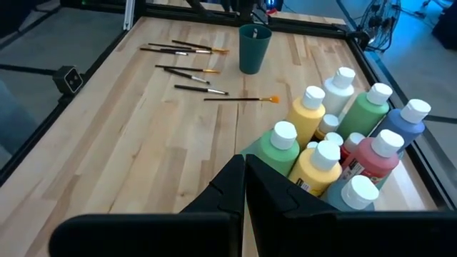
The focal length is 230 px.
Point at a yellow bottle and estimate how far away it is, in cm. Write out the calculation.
Location: (316, 170)
Edges: (300, 154), (337, 178)
Size in pixels = sqrt((337 - 300)^2 + (178 - 154)^2) = 44 px
Physical size ≈ 4.8 cm
Distance from the camera = focal length * physical size / size in pixels = 230 * 4.8 / 44 = 25.1 cm
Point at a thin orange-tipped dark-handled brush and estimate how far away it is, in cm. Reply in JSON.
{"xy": [273, 98], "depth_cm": 55.7}
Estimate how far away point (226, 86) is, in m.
0.578
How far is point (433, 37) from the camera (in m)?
3.014
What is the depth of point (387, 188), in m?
0.418
